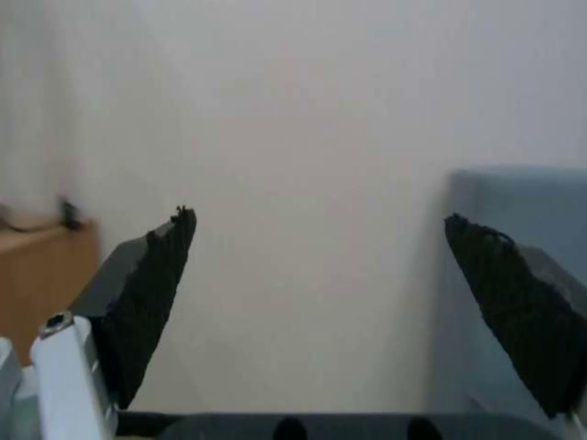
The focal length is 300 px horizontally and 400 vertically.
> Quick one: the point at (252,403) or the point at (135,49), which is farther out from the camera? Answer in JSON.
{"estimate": "point at (252,403)"}
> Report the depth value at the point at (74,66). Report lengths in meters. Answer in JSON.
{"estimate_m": 0.673}
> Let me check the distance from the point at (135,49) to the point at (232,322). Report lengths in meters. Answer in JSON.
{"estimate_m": 0.535}
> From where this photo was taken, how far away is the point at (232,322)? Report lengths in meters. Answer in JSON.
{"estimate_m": 0.749}
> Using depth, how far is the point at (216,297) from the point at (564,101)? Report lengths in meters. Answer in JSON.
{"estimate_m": 0.896}
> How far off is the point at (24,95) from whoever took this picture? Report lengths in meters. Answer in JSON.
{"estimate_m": 0.678}
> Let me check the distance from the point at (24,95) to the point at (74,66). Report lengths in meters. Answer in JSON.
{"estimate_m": 0.128}
